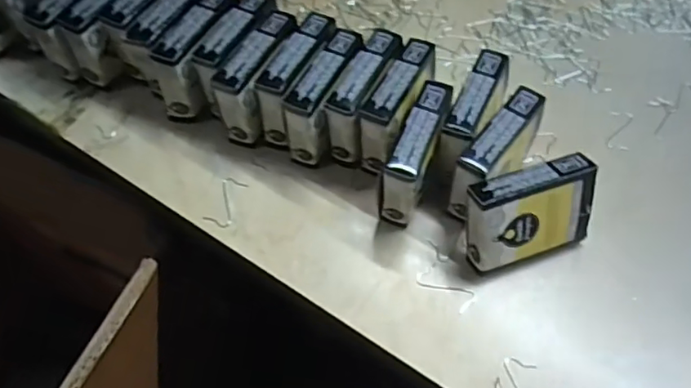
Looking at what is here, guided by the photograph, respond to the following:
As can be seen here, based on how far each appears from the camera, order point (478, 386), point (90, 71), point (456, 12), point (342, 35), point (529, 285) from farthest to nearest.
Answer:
1. point (456, 12)
2. point (90, 71)
3. point (342, 35)
4. point (529, 285)
5. point (478, 386)

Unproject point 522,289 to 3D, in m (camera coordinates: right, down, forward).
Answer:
(0.106, 0.057, 0.339)

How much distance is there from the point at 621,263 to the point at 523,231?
2.98 inches

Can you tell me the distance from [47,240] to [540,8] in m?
0.512

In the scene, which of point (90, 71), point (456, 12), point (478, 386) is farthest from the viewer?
point (456, 12)

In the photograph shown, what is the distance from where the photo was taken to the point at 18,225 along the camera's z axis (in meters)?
0.596

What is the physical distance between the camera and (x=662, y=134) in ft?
1.318

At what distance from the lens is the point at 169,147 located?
399mm

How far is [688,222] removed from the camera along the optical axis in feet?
1.189

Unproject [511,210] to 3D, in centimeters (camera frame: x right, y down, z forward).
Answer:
(9.1, 0.9, 31.4)

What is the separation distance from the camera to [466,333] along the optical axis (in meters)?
0.325

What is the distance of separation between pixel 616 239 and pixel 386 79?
0.576 ft

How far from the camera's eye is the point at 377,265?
349 millimetres

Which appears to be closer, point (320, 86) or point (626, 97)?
point (320, 86)

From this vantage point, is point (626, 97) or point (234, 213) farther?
point (626, 97)

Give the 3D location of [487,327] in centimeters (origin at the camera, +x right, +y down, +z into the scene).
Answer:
(8.2, 7.7, 32.7)

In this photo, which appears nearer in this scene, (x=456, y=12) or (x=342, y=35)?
(x=342, y=35)

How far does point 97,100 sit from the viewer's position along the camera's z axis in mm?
427

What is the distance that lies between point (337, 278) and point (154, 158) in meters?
0.151

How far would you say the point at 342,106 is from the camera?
0.347m

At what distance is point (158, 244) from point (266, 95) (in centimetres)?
13.1

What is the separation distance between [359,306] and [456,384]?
0.070 meters

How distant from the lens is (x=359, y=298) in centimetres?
33.8
